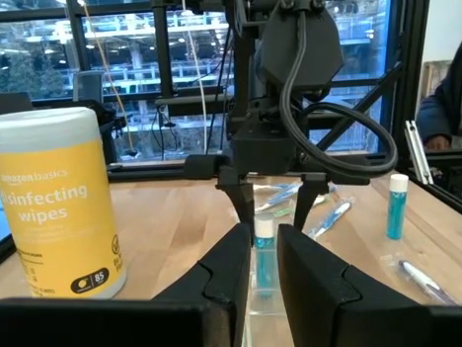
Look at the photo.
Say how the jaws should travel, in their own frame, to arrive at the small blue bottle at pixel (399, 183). Right by 8.7 in, down by 3.8 in, forward by 12.5 in
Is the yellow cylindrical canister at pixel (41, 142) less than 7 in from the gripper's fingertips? No
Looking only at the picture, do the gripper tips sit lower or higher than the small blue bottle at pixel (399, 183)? Lower
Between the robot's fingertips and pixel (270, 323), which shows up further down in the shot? Pixel (270, 323)
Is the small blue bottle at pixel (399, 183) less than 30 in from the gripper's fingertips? Yes
